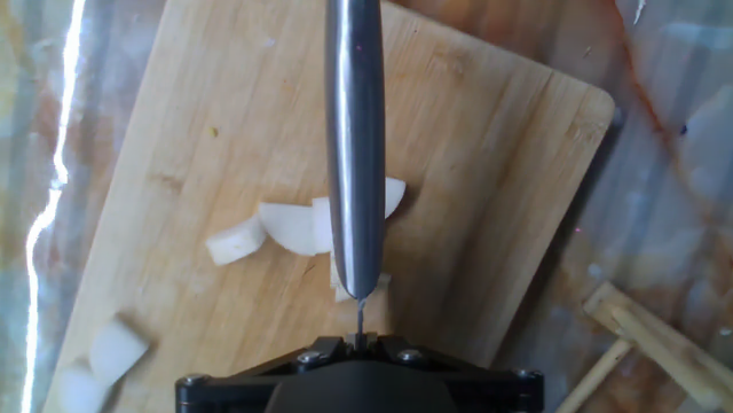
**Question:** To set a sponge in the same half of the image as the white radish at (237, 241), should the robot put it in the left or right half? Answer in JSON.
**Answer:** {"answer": "left"}

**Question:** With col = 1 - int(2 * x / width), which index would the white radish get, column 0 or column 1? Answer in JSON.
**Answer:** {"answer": "column 1"}

